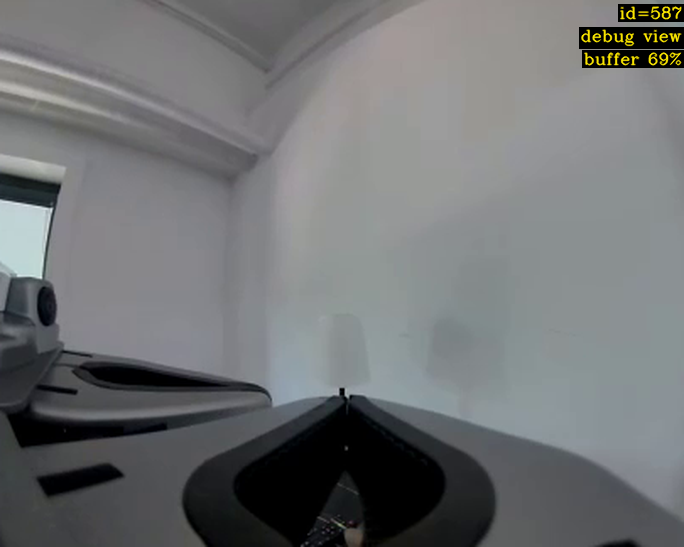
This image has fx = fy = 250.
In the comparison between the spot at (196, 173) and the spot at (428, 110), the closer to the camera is the spot at (428, 110).
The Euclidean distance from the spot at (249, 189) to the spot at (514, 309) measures sixty-two inches.
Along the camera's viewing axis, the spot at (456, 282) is twenty-nine inches out.
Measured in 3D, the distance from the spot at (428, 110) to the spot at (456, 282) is twenty-five inches.
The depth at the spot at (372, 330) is thirty-six inches.
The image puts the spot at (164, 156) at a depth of fifty-four inches.
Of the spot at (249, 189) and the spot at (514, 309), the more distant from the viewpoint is the spot at (249, 189).
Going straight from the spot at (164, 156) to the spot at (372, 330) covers sixty-four inches.
